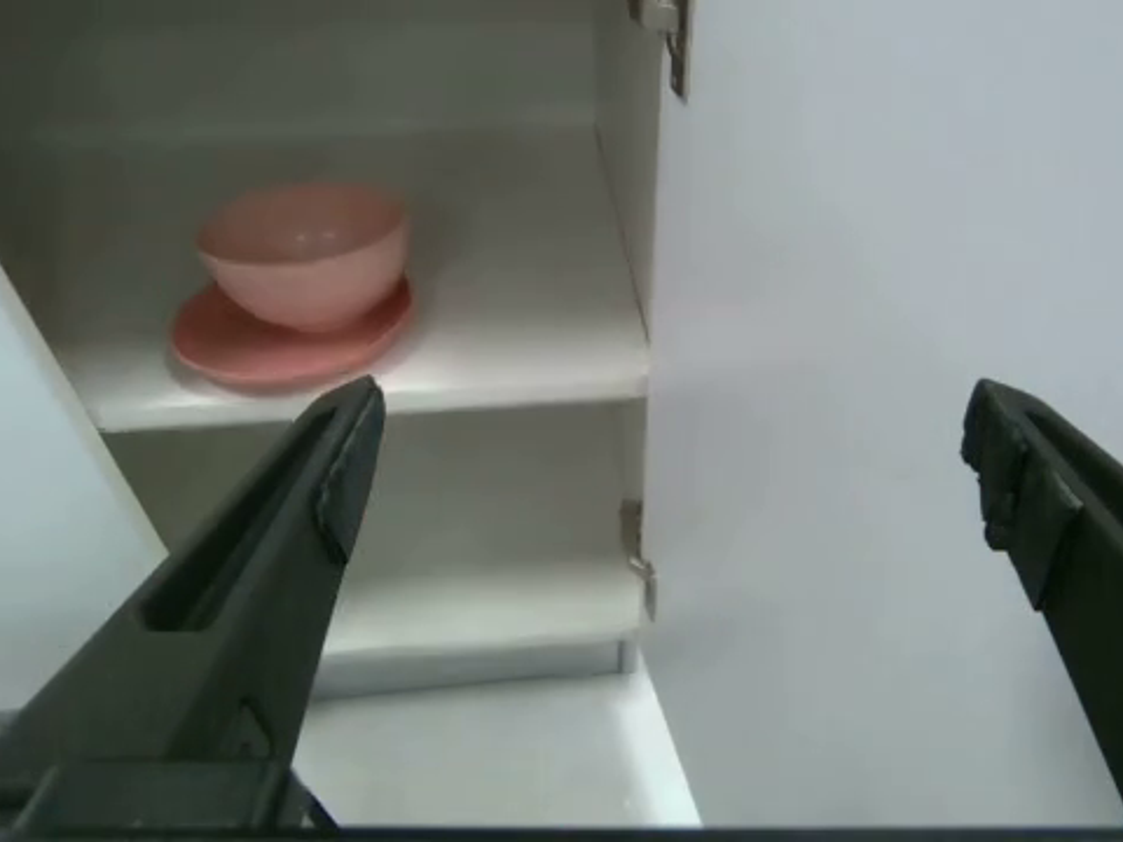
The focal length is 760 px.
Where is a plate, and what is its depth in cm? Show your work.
Position in the image: (267, 342)
Endpoints: (171, 344), (403, 333)
Size in pixels = √((403 - 171)² + (344 - 333)²) = 232 px
Real size ≈ 15.4 cm
Distance from the camera = focal length × real size / size in pixels = 760 × 15.4 / 232 = 50.4 cm
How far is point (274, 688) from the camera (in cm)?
8.3
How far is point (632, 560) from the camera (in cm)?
63.5
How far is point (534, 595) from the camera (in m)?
0.704
